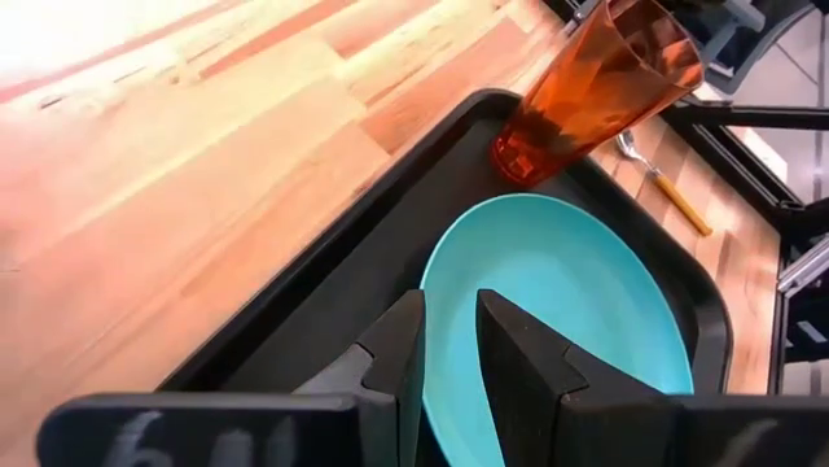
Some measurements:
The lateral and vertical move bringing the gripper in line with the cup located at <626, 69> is 0.126m to the right and 0.065m up.
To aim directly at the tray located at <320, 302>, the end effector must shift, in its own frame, down.
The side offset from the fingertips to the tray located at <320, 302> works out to 0.075m to the left.
